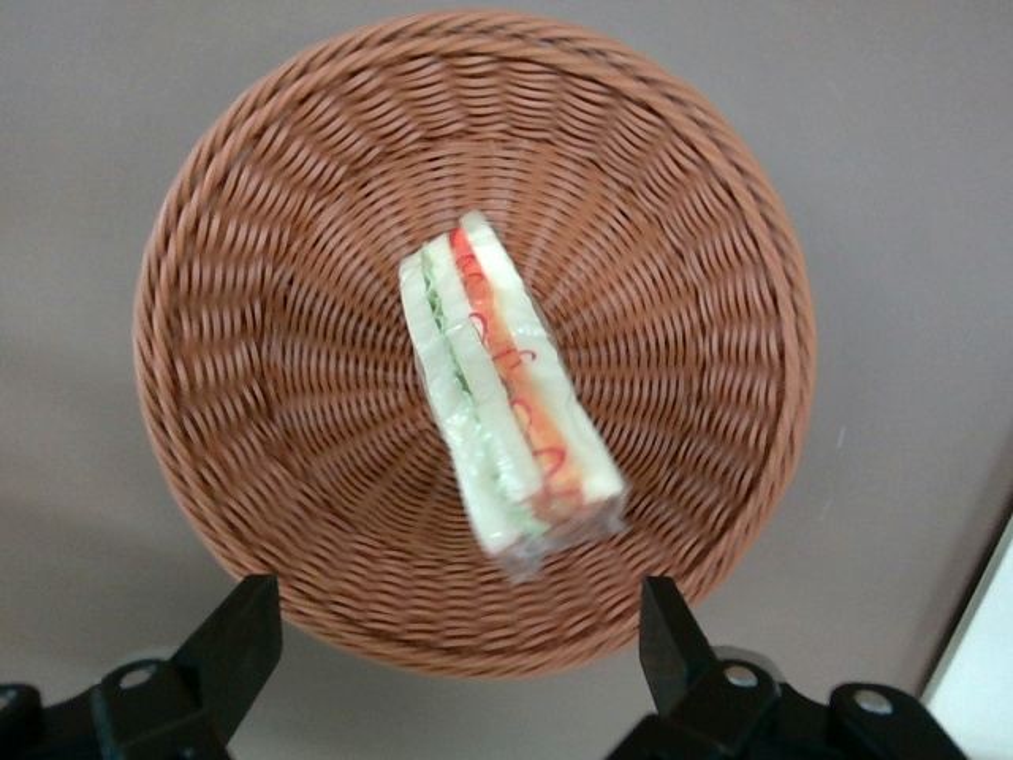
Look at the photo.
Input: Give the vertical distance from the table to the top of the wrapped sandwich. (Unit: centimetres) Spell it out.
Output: Fourteen centimetres.
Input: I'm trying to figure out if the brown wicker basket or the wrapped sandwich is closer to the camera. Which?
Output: The wrapped sandwich.
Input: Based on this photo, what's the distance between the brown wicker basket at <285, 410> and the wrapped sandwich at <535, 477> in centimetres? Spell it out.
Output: Seventeen centimetres.
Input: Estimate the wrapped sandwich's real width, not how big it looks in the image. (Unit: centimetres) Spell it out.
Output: Five centimetres.
